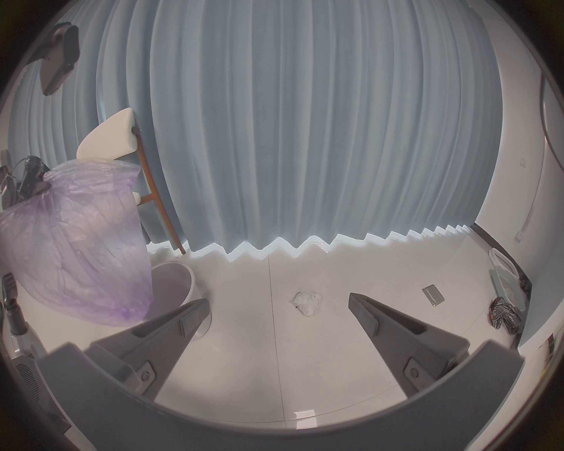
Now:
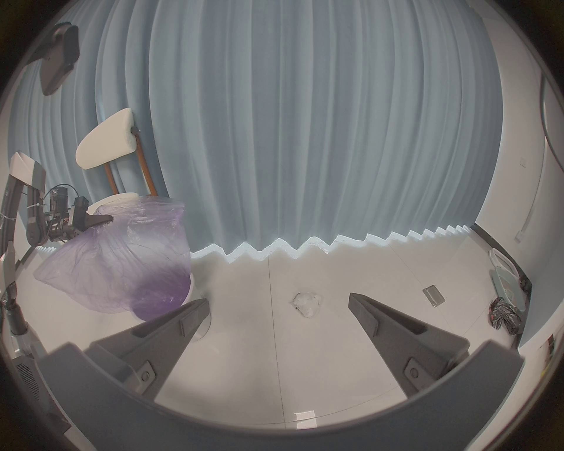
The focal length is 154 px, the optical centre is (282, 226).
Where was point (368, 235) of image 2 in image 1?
[368, 234]
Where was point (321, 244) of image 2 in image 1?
[320, 243]
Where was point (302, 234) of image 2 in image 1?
[302, 233]
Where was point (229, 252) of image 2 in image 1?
[230, 251]
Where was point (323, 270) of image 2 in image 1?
[323, 269]
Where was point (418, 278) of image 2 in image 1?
[418, 278]
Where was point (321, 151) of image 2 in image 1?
[321, 150]
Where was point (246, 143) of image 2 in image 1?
[246, 142]
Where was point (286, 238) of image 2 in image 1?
[286, 237]
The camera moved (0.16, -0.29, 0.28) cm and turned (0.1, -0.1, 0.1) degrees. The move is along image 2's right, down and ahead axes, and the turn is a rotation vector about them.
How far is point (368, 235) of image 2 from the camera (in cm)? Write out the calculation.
Same point in image 1: (368, 234)
Lens distortion: too large to triangulate
Estimated depth ≈ 92.4 cm
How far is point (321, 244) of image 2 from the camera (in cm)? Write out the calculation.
Same point in image 1: (320, 243)
Lens distortion: small
Corrected for the turn = (320, 243) rotated by (-0.1, 0.1, -0.1) degrees = (320, 243)
Parallax in x = 320 - 321 = -1 px, too small to triangulate
Estimated depth ≈ 88.0 cm
